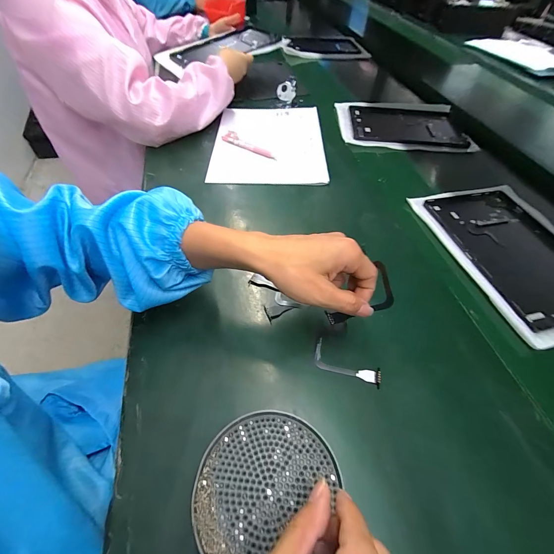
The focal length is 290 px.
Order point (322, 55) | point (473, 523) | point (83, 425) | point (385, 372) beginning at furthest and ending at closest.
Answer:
point (322, 55) > point (83, 425) > point (385, 372) > point (473, 523)

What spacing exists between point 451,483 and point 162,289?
30.5cm

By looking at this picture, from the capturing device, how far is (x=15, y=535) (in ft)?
0.708

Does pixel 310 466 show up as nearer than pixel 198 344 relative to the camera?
Yes

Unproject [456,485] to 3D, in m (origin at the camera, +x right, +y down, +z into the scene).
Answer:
(0.149, 0.173, 0.241)

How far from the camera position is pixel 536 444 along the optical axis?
26.0 centimetres

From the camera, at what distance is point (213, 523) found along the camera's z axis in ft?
0.700

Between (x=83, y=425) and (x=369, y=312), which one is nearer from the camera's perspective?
(x=369, y=312)

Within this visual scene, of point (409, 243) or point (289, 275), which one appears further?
point (409, 243)

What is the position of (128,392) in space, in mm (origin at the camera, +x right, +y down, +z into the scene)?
(-144, 111, 280)

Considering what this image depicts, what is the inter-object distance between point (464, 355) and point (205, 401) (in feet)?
0.920

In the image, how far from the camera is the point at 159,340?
1.023ft

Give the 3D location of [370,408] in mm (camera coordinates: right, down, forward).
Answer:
(90, 125, 277)

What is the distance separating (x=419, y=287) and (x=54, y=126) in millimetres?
854

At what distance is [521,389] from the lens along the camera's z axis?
0.295 metres

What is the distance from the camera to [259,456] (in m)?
0.243

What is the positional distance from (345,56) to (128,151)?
0.865 m

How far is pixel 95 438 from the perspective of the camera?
0.348 meters

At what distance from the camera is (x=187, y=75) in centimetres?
57.5

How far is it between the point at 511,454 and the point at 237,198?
1.542 feet

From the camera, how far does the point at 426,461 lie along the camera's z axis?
25.3 cm

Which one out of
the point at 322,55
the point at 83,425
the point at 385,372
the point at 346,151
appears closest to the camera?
the point at 385,372

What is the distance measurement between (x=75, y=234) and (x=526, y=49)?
182.7cm
